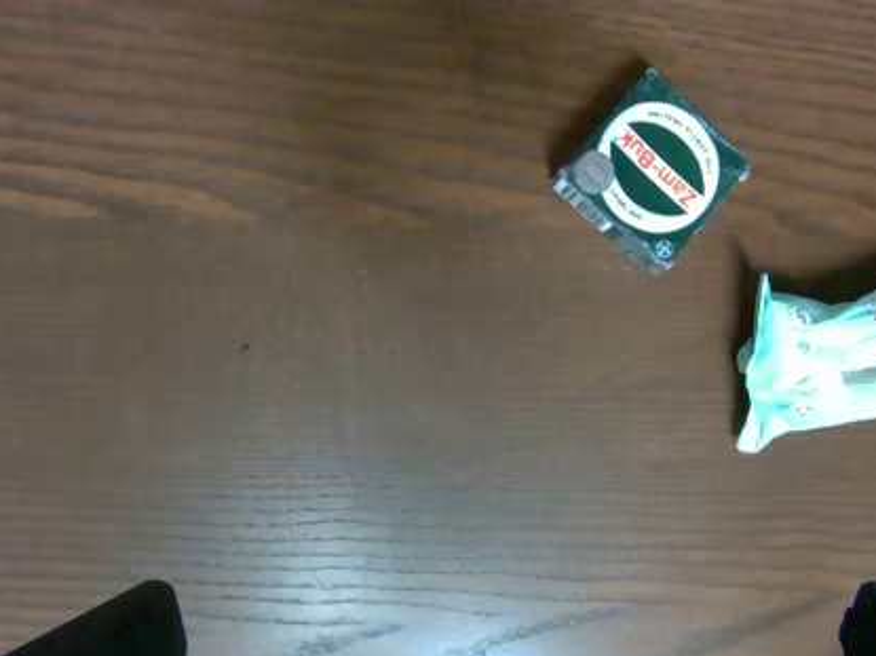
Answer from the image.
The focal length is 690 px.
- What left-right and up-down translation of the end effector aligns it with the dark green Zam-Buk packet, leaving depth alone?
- 6.4 cm right and 2.4 cm up
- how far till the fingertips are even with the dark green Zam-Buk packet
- 23.7 cm
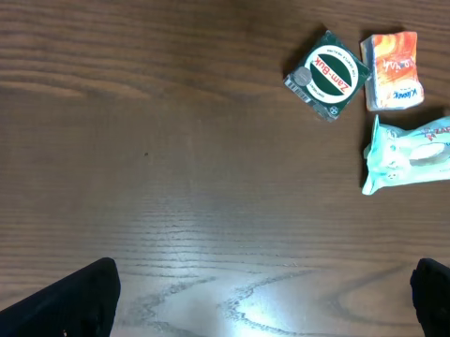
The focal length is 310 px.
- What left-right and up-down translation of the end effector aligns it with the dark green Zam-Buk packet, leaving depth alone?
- 6.6 cm right and 2.4 cm up
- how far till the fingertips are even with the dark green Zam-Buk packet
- 23.7 cm
